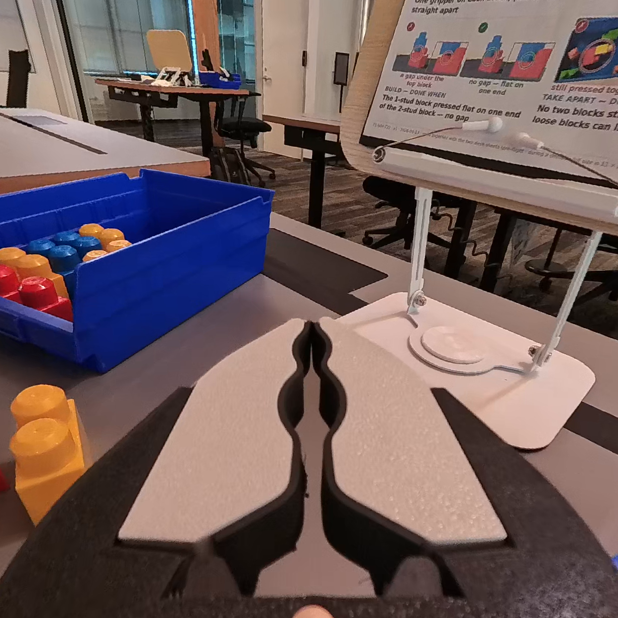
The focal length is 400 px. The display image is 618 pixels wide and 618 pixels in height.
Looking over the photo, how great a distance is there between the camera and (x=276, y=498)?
0.220 feet

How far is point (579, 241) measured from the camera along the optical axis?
3.16m

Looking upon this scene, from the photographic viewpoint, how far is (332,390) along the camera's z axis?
95 mm

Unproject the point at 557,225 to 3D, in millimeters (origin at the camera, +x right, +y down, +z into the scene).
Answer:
(944, -304, 1566)

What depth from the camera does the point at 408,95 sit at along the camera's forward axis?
0.36 meters

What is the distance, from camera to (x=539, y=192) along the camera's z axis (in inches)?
10.74

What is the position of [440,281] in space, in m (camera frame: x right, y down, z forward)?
(0.179, -0.033, 0.556)

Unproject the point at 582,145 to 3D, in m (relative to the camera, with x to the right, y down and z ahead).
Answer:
(0.174, -0.101, 0.267)

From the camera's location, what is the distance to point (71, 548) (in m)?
0.06

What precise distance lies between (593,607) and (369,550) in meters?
0.03

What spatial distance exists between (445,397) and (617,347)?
0.44 meters

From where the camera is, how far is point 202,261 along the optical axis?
1.364ft

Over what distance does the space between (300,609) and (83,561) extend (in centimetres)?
3.4

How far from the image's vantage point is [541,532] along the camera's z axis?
0.06m

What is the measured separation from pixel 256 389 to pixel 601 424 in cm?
34.1

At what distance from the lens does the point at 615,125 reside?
25.6 cm

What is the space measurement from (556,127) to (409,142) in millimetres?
111
